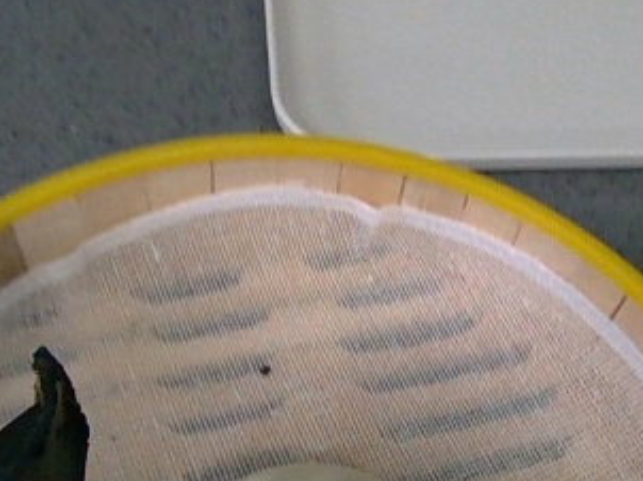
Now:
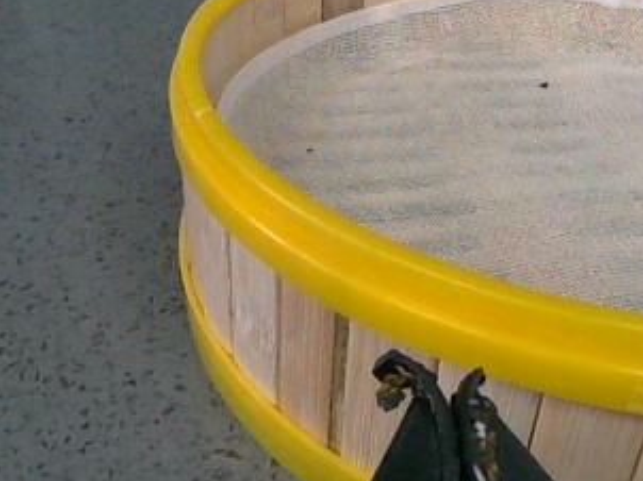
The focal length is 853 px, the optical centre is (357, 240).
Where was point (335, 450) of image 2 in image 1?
out of view
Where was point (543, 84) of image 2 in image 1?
[265, 367]
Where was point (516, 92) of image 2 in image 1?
[226, 390]
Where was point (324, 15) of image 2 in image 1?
out of view
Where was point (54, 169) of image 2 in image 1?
out of view
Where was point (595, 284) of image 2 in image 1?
out of view
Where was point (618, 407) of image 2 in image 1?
out of view
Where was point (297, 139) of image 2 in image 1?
out of view
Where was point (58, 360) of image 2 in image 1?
out of view
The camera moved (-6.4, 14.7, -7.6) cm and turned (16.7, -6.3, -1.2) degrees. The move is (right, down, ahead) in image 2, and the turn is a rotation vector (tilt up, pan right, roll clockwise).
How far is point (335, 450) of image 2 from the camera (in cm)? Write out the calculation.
Same point in image 1: out of view, so can't triangulate
Depth ≈ 16.6 cm
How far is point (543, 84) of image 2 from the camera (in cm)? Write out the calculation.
Same point in image 1: (265, 367)
Lens distortion: small
Without the rotation = (265, 367) rotated by (-16.7, 6.3, 1.2) degrees = (350, 638)
Shift in y = 638 − 84 = 554 px
Pixels from centre = 638 − 240 = 398 px
Depth = (focal length × move down − pixels from centre × move ahead) ÷ shift = (853 × 14.7 − 398 × (-7.6)) ÷ 554 = (12539.1 − (-3024.8)) ÷ 554 = 15563.9 ÷ 554 = 28.1 cm
